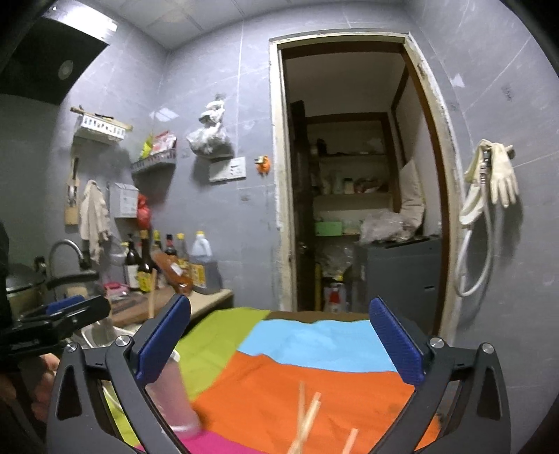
checking depth order, the pink cup at (171, 395) or the spot at pixel (160, 78) nearer the camera?
the pink cup at (171, 395)
Measure how far the spot at pixel (288, 301) and the spot at pixel (386, 317) are from each other. Measure in cm.
77.2 centimetres
How far away does the spot at pixel (119, 235) sit from the point where this was shot (cm)?
83.7 centimetres
From where this photo was taken, how far away is the spot at pixel (366, 304) (cm)?
107.4 centimetres
What is the distance between the camera and the spot at pixel (261, 389) (cm)?
27.9 centimetres
